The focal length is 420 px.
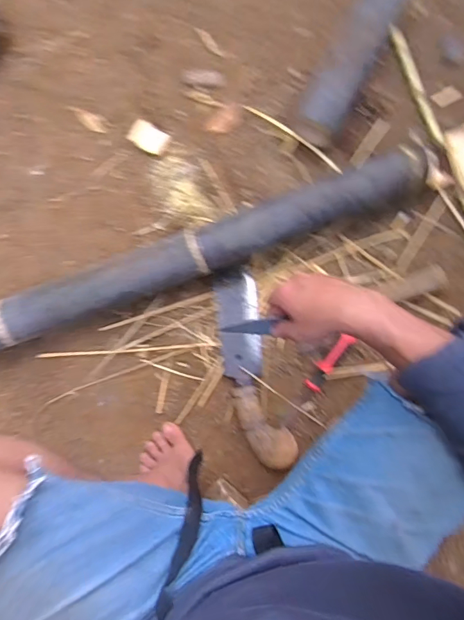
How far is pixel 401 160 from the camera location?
0.726 metres

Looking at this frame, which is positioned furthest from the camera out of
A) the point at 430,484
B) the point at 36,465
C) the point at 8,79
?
the point at 8,79

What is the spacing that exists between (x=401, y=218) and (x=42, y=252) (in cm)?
66.8

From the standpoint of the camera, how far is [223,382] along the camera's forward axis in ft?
2.504

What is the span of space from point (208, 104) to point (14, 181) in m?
0.392

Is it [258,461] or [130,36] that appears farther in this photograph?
[130,36]

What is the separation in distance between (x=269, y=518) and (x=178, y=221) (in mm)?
542

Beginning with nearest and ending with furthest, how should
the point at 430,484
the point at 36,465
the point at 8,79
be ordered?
the point at 36,465, the point at 430,484, the point at 8,79

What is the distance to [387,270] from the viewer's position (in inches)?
30.49

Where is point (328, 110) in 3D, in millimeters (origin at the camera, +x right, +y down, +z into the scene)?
(173, -355, 814)

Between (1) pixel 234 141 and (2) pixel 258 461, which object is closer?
(2) pixel 258 461

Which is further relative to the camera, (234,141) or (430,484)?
(234,141)

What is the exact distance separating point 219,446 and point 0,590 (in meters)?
0.445

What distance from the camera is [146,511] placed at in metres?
0.453

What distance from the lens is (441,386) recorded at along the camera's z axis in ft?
1.243

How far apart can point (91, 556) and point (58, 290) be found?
41.9 centimetres

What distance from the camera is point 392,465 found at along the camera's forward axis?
0.445 meters

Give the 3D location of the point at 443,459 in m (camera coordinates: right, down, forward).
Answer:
(0.215, 0.153, 0.424)

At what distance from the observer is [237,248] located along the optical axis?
28.82 inches

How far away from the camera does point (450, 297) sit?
74.4cm

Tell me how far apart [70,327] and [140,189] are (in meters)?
0.290

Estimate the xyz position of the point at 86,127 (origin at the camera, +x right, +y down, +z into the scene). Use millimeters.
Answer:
(-274, -338, 835)

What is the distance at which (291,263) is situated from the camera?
0.796m
